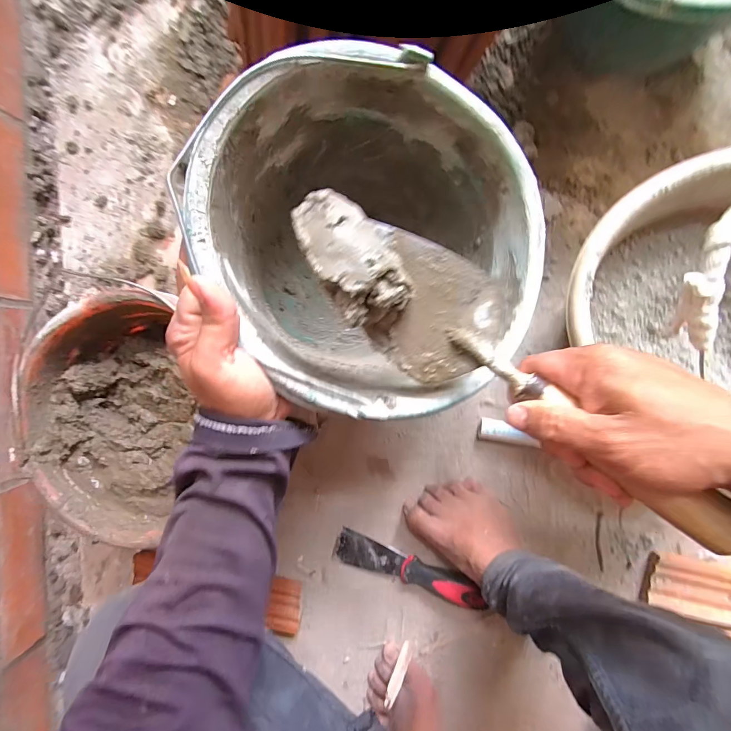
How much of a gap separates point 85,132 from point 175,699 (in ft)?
2.151

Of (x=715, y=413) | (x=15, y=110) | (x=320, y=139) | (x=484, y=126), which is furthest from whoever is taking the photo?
(x=15, y=110)

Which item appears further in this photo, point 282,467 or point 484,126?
point 484,126

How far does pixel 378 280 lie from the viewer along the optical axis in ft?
0.778

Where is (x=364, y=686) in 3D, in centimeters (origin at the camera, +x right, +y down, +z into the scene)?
(-0.2, 42.5, 52.3)

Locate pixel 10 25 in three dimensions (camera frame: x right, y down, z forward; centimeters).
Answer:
(-47.4, -45.4, 52.8)

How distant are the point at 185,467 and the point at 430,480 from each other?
33.1 centimetres

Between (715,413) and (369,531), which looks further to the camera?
(369,531)

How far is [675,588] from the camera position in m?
0.461

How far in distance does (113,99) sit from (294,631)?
0.748 metres

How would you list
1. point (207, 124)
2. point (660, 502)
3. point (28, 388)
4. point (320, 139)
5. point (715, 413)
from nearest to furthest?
point (715, 413) → point (660, 502) → point (207, 124) → point (320, 139) → point (28, 388)

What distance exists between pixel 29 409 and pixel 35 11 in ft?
1.861

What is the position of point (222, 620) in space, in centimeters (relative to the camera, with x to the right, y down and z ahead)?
(-9.0, 16.0, 24.8)

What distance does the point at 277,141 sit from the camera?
31.8 cm

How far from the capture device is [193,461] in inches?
10.01

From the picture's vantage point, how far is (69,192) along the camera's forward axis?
1.778ft

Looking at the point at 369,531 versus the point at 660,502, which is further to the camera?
the point at 369,531

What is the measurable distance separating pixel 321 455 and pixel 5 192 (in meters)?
0.544

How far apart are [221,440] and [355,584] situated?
37.5 centimetres

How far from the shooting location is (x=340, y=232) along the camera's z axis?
23.7cm

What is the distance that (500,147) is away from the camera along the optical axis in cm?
32.0

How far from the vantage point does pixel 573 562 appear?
0.482m

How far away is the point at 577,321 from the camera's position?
1.045 feet
